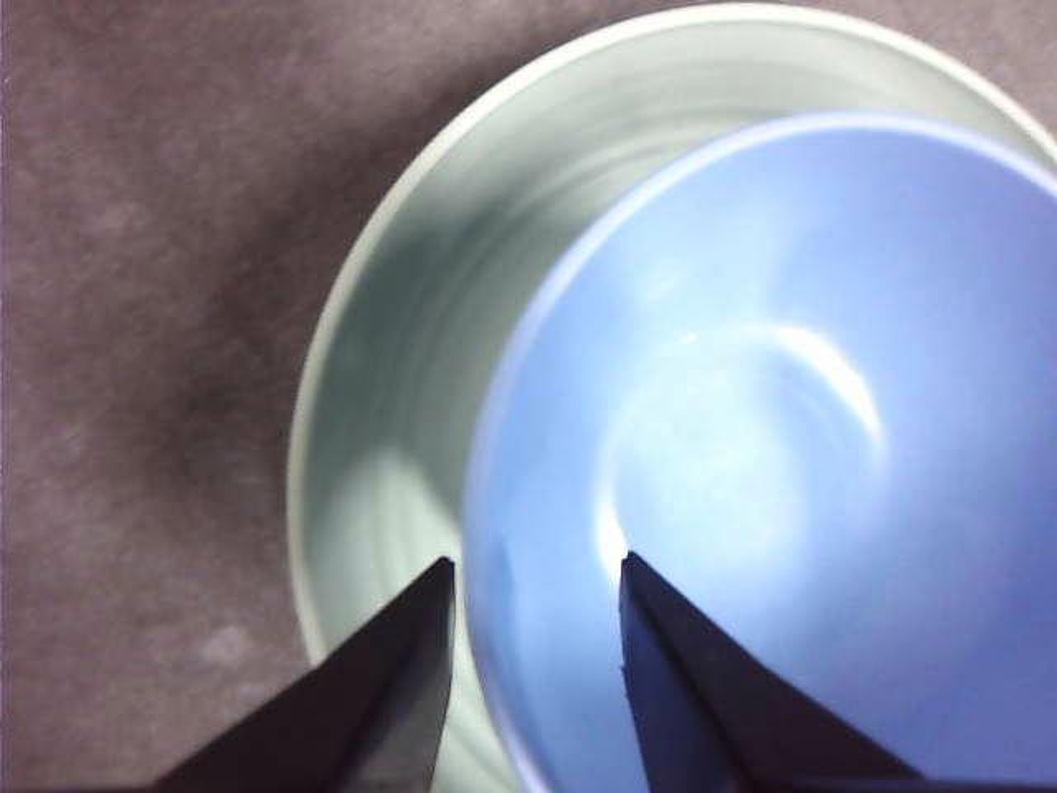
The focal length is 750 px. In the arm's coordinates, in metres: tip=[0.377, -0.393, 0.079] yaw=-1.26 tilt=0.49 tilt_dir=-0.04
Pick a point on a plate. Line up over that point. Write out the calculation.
Plate: pixel (398, 380)
Where the gripper would land: (530, 565)
Error right in the image ≈ -0.024 m
Error up in the image ≈ 0.035 m
Image right, in the arm's axes = (cos(yaw), sin(yaw)) = (cos(-1.26), sin(-1.26)) = (0.306, -0.952)
Image up, in the arm's axes = (-sin(yaw), cos(yaw)) = (0.952, 0.306)
Move = error right × image right + error up × image up = -0.024 × (0.306, -0.952) + 0.035 × (0.952, 0.306) = (0.026, 0.034) m
Goal = tip + move = (0.377, -0.393) + (0.026, 0.034) = (0.403, -0.359) m
Distance to move = √(0.026² + 0.034²) = 0.043 m
Already lined up (within 0.02 m)? 0.043 ≥ 0.02, so no
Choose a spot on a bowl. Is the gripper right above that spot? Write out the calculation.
Bowl: pixel (777, 415)
Where the gripper would land: (530, 565)
Error right in the image ≈ 0.061 m
Error up in the image ≈ 0.030 m
Image right, in the arm's axes = (cos(yaw), sin(yaw)) = (cos(-1.26), sin(-1.26)) = (0.306, -0.952)
Image up, in the arm's axes = (-sin(yaw), cos(yaw)) = (0.952, 0.306)
Move = error right × image right + error up × image up = 0.061 × (0.306, -0.952) + 0.030 × (0.952, 0.306) = (0.047, -0.049) m
Goal = tip + move = (0.377, -0.393) + (0.047, -0.049) = (0.424, -0.442) m
Distance to move = √(0.047² + (-0.049)²) = 0.068 m
Lined up (within 0.02 m)? 0.068 ≥ 0.02, so no
